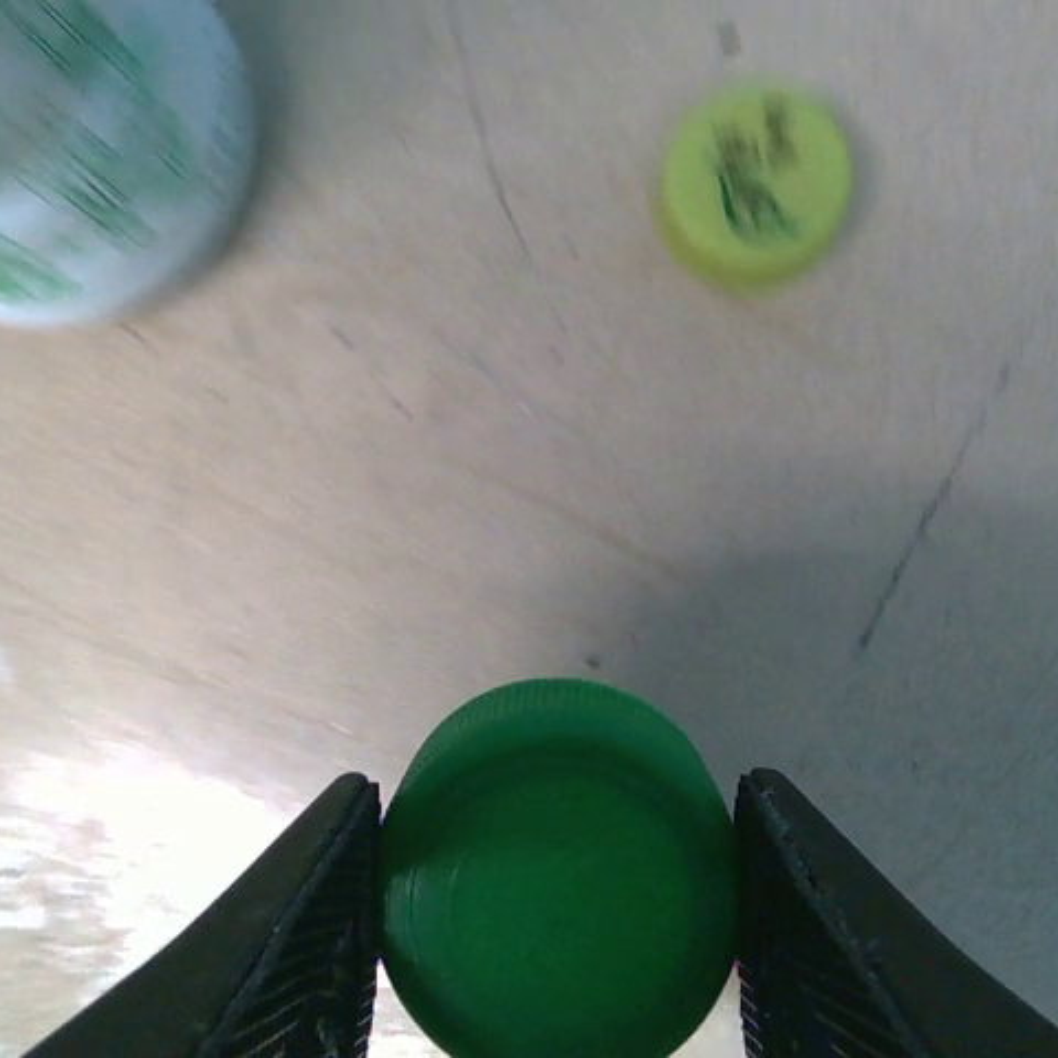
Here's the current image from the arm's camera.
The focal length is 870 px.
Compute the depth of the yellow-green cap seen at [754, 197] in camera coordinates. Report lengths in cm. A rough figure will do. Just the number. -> 13
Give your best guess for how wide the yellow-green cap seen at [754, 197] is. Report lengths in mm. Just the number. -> 28
